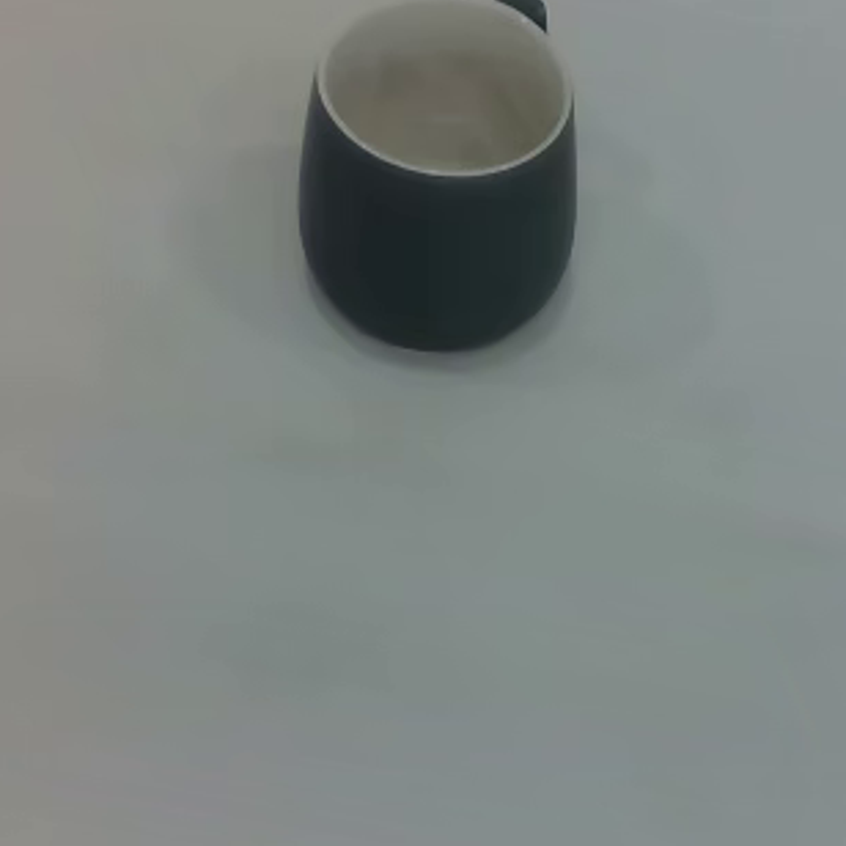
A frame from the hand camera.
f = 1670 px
What gripper opening do I need for the mug located at (410, 177)?
Answer:
8.8 centimetres
